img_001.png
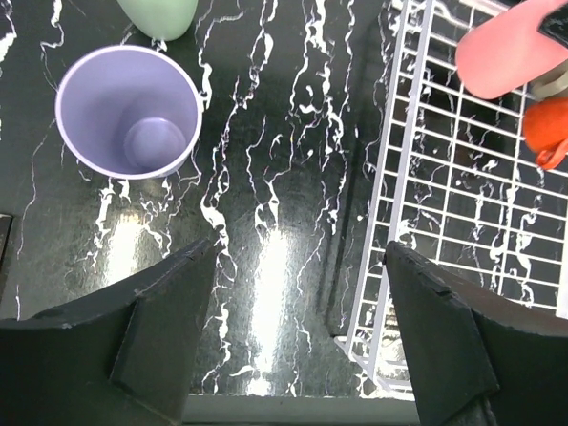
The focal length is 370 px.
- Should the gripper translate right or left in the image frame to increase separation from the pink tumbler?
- Left.
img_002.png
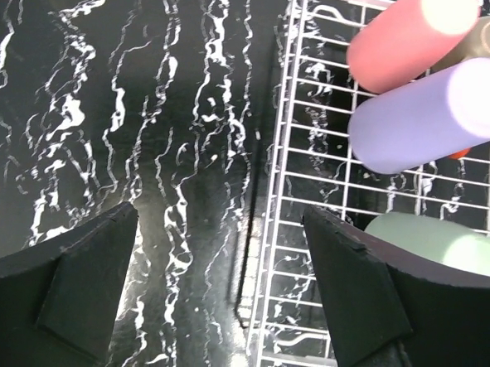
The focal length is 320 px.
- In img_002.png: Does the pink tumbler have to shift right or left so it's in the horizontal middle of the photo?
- Left.
